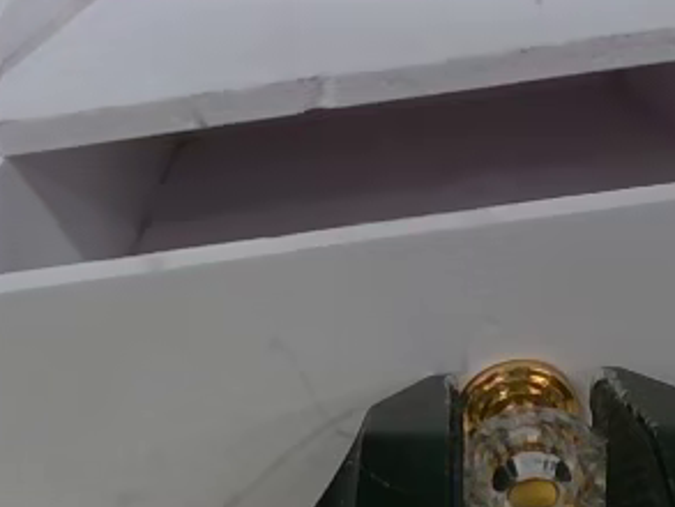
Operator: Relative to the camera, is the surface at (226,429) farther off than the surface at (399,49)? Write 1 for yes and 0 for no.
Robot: 0
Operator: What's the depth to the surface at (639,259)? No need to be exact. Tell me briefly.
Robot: It's 0.09 m away.
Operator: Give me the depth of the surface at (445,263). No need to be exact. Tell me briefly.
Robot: The surface at (445,263) sits about 0.09 m away.
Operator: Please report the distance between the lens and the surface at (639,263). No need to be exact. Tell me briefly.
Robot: It's roughly 0.09 m from the lens.
